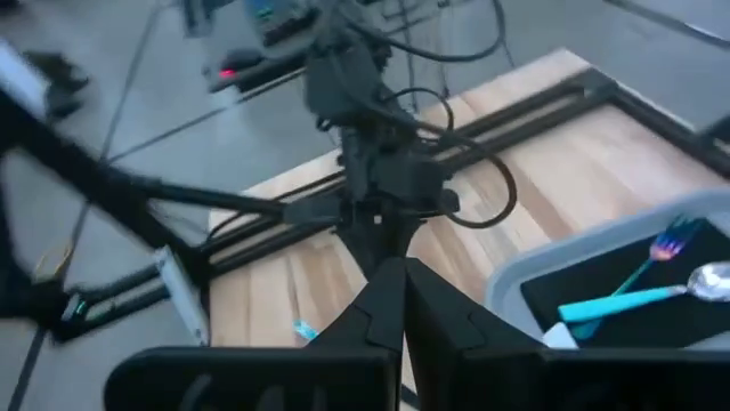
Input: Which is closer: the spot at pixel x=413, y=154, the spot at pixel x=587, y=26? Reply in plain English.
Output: The spot at pixel x=413, y=154 is closer.
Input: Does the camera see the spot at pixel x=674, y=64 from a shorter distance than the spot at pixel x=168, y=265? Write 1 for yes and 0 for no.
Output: 0
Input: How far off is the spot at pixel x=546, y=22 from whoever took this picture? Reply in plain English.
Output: Depth: 244.5 centimetres.
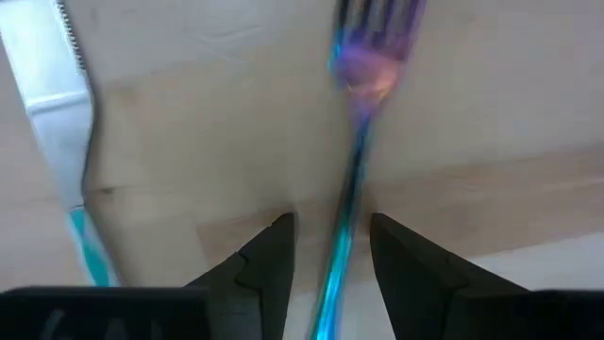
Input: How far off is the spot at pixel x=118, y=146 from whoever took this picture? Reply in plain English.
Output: Depth: 9.5 centimetres.
